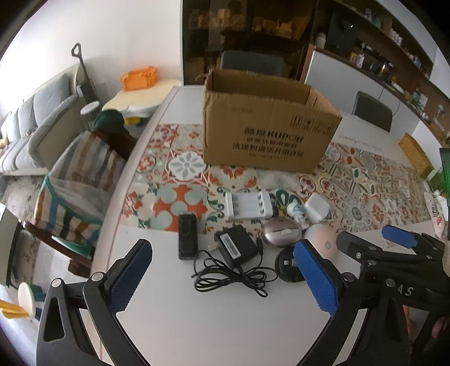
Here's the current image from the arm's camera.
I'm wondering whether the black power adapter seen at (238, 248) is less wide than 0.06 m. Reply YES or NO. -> YES
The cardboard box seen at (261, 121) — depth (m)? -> 0.25 m
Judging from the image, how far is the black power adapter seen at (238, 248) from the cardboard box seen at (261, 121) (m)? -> 0.19 m
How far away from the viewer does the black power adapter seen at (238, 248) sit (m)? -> 0.22 m
